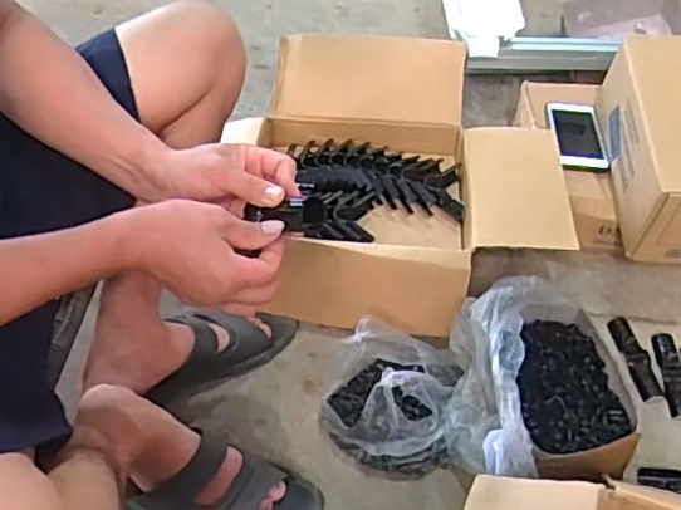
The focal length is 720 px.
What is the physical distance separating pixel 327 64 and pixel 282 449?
0.600 metres

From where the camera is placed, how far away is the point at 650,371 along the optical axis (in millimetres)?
958

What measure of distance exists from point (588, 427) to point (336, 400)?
303mm

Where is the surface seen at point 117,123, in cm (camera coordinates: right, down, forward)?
(-22.1, -13.0, 71.6)

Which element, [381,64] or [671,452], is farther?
[381,64]

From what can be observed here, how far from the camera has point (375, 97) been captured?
1.135 m

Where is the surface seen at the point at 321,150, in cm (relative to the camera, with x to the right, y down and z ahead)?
(-3.0, -16.2, 111.5)

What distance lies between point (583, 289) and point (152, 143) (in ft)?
2.238

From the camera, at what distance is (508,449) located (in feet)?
2.576

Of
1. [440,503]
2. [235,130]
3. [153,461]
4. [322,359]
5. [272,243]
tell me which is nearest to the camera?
[272,243]

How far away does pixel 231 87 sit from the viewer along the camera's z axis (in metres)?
0.862

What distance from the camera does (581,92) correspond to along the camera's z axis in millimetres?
1183

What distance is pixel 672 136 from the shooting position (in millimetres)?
925

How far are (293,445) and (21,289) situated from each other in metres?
0.448

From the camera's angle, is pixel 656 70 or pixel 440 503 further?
pixel 656 70

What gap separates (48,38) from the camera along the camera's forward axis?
725 millimetres

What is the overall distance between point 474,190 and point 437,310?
0.183m

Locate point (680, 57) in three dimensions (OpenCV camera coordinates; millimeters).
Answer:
(479, -279, 1019)

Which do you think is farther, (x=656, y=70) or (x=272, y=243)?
(x=656, y=70)

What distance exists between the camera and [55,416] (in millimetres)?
605

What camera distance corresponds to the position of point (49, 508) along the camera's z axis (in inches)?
18.13

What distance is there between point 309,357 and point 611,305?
445mm

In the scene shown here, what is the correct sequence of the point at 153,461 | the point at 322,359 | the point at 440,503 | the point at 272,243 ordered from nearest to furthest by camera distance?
1. the point at 272,243
2. the point at 153,461
3. the point at 440,503
4. the point at 322,359
